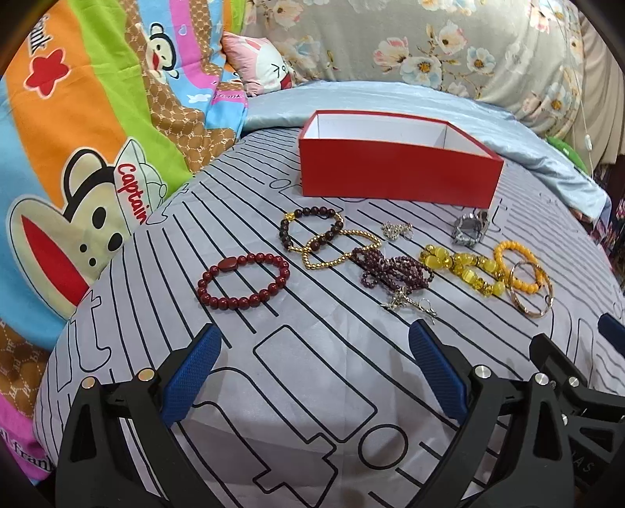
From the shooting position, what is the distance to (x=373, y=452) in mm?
86

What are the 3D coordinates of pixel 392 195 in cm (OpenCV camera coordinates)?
(8.6, -6.2, 24.3)

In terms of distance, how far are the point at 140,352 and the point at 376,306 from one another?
0.555 ft

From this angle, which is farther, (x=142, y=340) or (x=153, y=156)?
(x=153, y=156)

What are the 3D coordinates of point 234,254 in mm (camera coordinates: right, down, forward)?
(-66, 1, 198)

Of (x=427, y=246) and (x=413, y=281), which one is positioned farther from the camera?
(x=427, y=246)

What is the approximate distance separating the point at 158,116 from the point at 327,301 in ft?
1.419

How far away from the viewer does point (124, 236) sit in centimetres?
22.7

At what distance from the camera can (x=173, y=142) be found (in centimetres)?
36.8

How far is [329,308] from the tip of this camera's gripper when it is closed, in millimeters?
27

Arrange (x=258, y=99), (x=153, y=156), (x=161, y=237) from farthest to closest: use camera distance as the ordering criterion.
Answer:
(x=258, y=99)
(x=153, y=156)
(x=161, y=237)

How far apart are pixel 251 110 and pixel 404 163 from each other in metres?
0.500

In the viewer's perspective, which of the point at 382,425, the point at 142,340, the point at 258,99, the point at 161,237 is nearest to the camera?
the point at 382,425

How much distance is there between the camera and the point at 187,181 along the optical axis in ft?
1.060

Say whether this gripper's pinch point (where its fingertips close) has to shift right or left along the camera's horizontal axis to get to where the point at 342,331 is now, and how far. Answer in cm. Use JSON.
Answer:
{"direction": "right", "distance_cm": 1.9}

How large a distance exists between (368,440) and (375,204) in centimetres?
21.2

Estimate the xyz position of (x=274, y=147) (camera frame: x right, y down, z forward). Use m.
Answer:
(-0.067, -0.187, 0.390)

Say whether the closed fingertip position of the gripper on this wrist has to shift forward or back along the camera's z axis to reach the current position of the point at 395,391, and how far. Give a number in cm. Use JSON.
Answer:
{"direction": "back", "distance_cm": 2.1}

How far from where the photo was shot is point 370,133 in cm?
35.6

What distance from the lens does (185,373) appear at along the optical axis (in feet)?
0.245

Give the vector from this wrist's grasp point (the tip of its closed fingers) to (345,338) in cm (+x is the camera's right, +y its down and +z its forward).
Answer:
(2.0, 1.7, 0.7)

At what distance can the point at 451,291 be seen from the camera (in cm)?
15.8

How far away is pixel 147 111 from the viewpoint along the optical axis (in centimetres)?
28.6

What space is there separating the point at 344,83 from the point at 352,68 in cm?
12.8

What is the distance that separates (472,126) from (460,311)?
590mm

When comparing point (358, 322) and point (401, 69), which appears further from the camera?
point (401, 69)

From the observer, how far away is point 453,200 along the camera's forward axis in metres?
0.234
